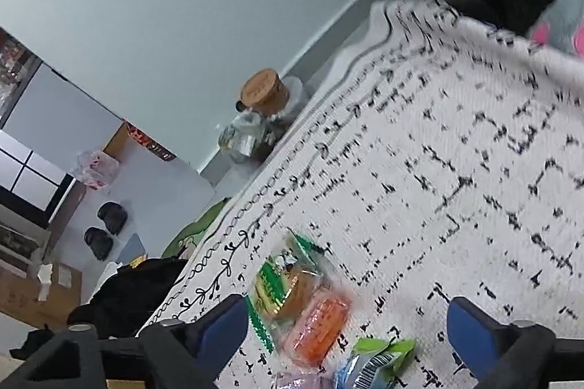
Estimate the orange packet located at (320, 328)'s real width, not how big it looks in the image.
1: 1.3 cm 2: 2.9 cm
2
Tell me the distance between the blue packet located at (374, 373) and the orange packet located at (320, 328).
1: 11.9 cm 2: 6.1 cm 3: 23.6 cm
2
What's the z-distance of the blue packet located at (374, 373) from the camera?
1: 11.5 cm 2: 21.7 cm 3: 6.1 cm
2
